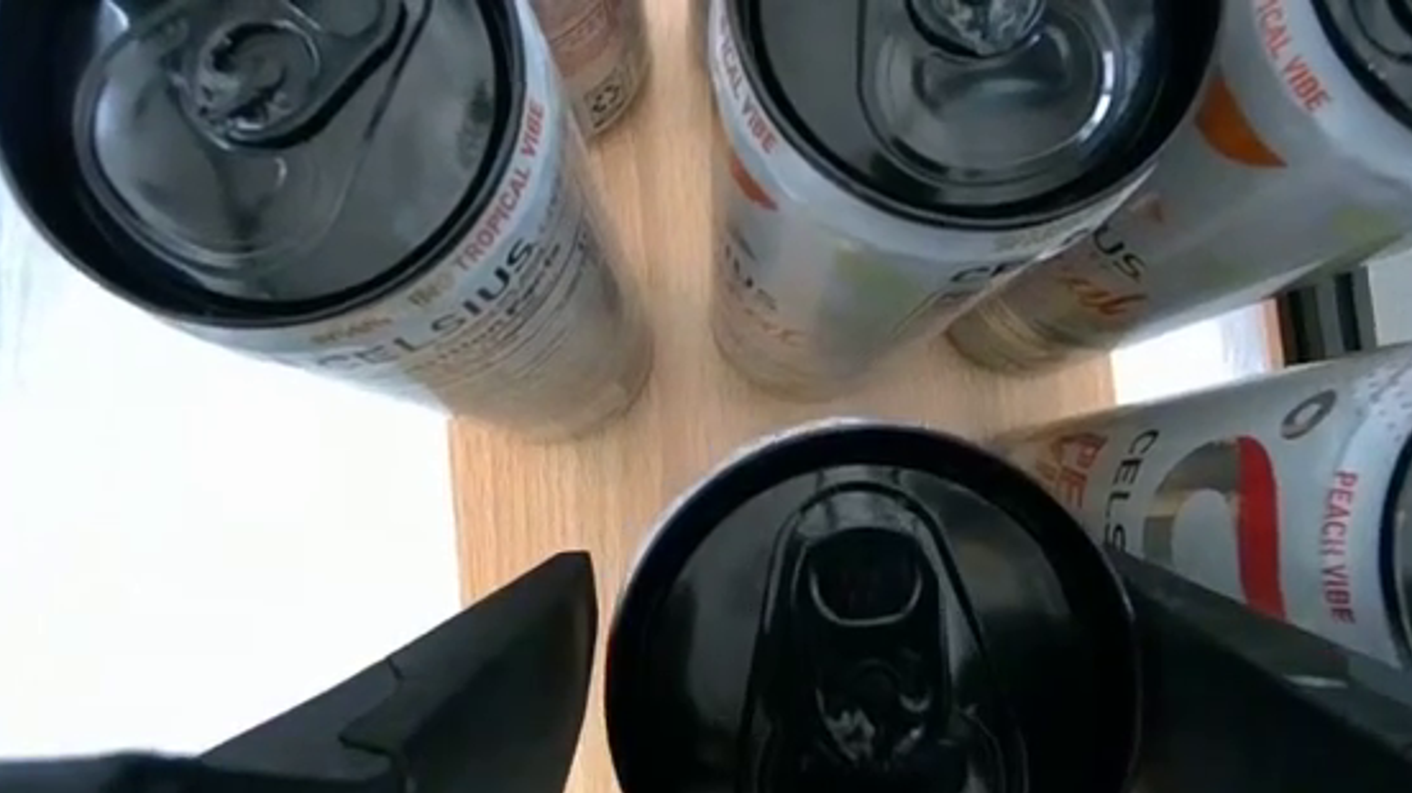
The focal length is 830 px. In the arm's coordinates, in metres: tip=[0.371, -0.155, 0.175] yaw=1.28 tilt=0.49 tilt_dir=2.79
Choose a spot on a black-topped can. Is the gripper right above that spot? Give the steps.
Black-topped can: at (870, 671)
Where the gripper would land: (826, 599)
Gap right in the image ~ 0.001 m
Gap up in the image ~ -0.006 m
Image right, in the arm's axes = (cos(yaw), sin(yaw)) = (cos(1.28), sin(1.28)) = (0.287, 0.958)
Image up, in the arm's axes = (-sin(yaw), cos(yaw)) = (-0.958, 0.287)
Move = gap right * image right + gap up * image up = 0.001 * (0.287, 0.958) + (-0.006) * (-0.958, 0.287) = (0.006, -0.001) m
Goal = tip + move = (0.371, -0.155) + (0.006, -0.001) = (0.377, -0.156) m
Length of the move = sqrt(0.006**2 + (-0.001)**2) = 0.006 m
Lined up (within 0.02 m)? 0.006 < 0.02, so yes
